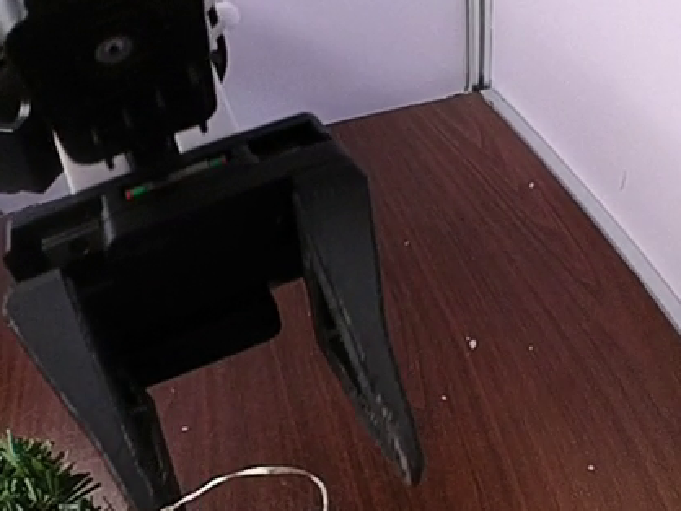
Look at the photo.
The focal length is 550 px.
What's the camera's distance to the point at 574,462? around 35.2 centimeters
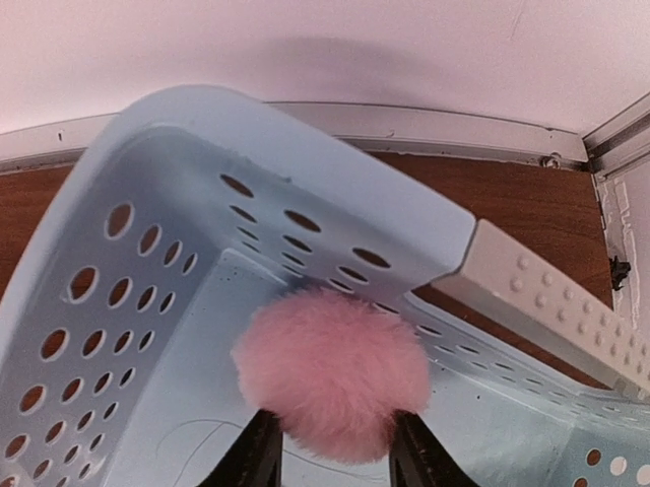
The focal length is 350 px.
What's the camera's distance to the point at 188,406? around 11.3 centimeters
